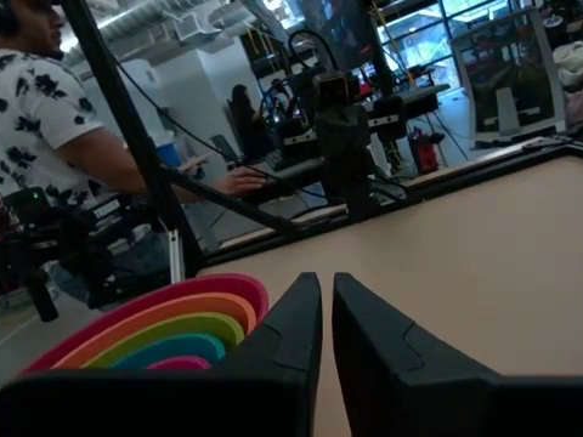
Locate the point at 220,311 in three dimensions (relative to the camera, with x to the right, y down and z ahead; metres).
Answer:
(-0.070, 0.091, 0.387)

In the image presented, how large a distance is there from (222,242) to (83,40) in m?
0.475

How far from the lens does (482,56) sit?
7.680ft

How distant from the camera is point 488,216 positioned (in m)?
0.568

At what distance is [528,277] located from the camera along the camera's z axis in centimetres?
40.5

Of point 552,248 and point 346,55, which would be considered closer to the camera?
point 552,248

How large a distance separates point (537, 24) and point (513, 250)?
2.256 metres

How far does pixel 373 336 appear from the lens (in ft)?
0.238

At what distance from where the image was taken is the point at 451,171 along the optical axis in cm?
77.0

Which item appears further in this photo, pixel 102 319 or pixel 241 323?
pixel 102 319

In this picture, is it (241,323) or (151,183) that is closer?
(241,323)

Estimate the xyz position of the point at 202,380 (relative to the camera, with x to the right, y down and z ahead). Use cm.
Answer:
(-0.8, 1.4, 3.5)

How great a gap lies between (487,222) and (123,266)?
743mm

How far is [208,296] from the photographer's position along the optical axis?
404mm

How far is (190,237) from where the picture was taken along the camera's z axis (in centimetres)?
77.9

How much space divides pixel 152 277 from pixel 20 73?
585 mm

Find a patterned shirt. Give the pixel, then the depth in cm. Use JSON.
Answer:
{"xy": [33, 109], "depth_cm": 91.9}

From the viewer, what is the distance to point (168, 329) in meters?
0.406
